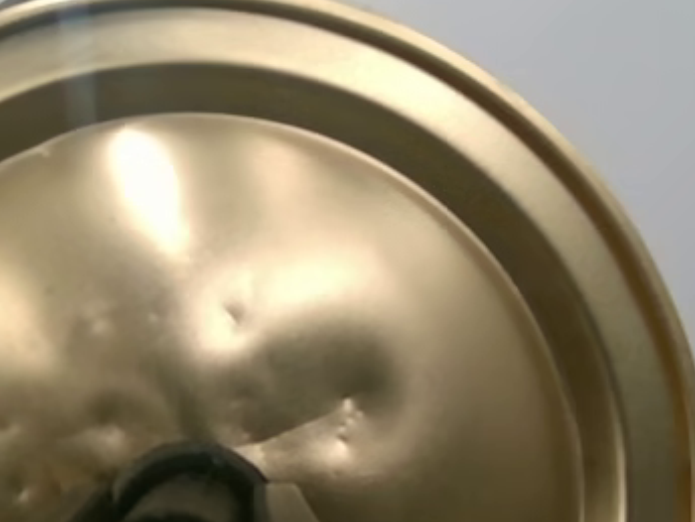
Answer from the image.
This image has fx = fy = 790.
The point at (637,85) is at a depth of 377 mm.
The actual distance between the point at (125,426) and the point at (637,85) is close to 315 mm.
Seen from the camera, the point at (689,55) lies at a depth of 382 mm.
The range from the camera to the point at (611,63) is 376 mm.
